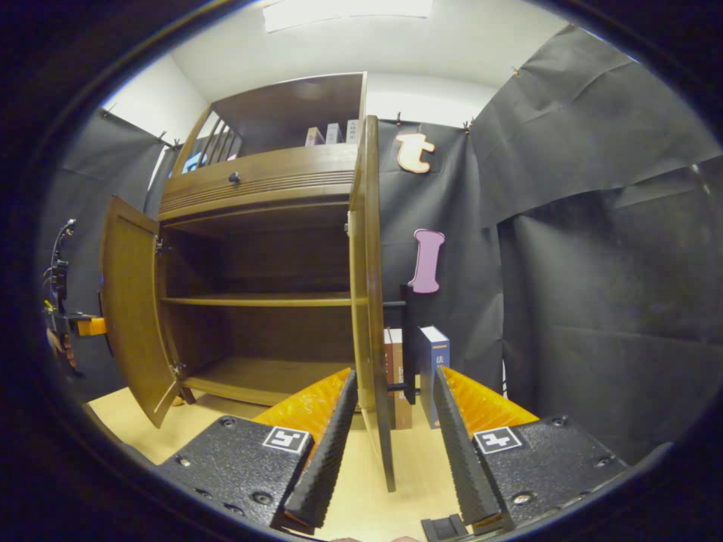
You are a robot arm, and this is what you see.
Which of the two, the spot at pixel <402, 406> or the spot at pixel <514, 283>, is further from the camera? spot at pixel <514, 283>
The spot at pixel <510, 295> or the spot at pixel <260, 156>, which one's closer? spot at pixel <260, 156>
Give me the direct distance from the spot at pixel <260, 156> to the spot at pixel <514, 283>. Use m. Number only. 1.062
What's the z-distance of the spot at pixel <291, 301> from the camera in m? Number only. 0.474
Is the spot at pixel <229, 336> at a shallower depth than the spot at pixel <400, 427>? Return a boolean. False
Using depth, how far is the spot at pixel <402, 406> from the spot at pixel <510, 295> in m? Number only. 0.764
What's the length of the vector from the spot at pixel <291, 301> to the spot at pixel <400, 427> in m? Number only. 0.466
